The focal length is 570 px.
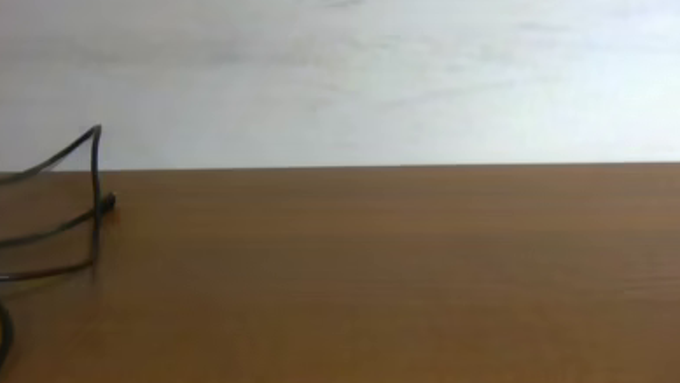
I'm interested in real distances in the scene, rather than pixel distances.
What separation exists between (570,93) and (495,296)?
285 millimetres

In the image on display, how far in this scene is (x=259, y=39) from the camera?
59.4cm

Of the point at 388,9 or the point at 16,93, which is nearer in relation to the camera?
the point at 388,9

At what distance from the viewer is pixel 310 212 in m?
0.544

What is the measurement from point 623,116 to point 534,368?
36.6 cm

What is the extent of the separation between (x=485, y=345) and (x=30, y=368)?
292 mm

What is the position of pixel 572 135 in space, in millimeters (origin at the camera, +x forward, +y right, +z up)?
(603, 254, 62)

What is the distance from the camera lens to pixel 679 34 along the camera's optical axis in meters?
0.547

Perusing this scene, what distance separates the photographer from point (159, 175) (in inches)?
25.56

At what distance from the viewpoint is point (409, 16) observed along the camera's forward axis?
0.569 meters

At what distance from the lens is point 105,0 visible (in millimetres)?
593

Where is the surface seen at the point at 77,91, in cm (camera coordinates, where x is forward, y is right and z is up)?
(63.7, -27.3, 10.3)

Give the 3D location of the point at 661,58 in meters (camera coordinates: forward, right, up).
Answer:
(0.558, 0.329, 0.137)

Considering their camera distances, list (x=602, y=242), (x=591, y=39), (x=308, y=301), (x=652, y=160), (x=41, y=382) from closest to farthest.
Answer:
1. (x=41, y=382)
2. (x=308, y=301)
3. (x=602, y=242)
4. (x=591, y=39)
5. (x=652, y=160)

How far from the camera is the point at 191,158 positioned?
65.7 cm

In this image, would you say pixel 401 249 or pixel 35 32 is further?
pixel 35 32

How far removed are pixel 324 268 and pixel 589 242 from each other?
0.226 meters

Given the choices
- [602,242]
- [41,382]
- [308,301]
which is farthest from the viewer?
[602,242]

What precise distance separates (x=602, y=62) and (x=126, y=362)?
20.11 inches

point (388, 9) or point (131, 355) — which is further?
point (388, 9)

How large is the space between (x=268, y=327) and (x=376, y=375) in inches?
3.56

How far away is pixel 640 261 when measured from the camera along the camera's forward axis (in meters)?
0.431

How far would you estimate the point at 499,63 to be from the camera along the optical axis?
1.898 ft
